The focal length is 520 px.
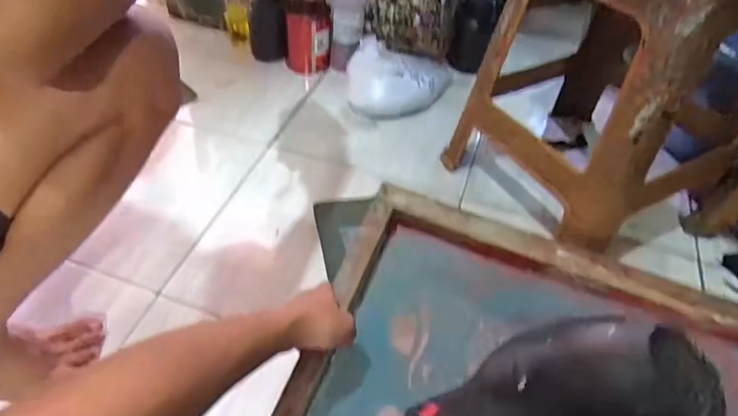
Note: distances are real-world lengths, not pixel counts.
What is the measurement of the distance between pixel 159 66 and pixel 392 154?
65.5cm

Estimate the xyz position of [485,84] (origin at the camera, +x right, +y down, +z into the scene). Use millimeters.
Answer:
(198, -213, 914)

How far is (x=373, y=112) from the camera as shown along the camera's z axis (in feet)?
3.785

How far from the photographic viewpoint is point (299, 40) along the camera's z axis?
1.233 meters

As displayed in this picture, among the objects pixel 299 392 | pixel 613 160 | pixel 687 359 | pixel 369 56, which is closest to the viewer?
pixel 687 359

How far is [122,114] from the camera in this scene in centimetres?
45.9

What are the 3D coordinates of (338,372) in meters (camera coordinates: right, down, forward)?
(-0.035, 0.183, 0.575)

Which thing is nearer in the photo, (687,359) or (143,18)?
(687,359)

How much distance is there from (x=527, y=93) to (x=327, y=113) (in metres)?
0.455

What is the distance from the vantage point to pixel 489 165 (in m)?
1.068

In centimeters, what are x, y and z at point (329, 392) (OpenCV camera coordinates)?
(-4.5, 20.2, 56.8)

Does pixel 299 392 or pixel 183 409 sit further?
pixel 299 392

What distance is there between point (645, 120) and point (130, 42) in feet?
2.062

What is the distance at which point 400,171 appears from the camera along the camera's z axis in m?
1.043

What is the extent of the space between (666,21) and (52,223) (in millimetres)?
703

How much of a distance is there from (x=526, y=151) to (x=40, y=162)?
68.5 centimetres

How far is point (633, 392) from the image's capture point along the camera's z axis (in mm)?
254

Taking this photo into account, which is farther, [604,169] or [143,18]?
[604,169]

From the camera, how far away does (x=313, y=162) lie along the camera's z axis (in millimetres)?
1022

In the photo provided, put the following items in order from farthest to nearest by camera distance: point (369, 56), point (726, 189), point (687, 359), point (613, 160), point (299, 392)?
point (369, 56) > point (726, 189) > point (613, 160) > point (299, 392) > point (687, 359)

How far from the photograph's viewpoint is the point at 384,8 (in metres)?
1.238

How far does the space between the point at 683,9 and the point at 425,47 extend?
685 millimetres

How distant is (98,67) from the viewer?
42.6 centimetres
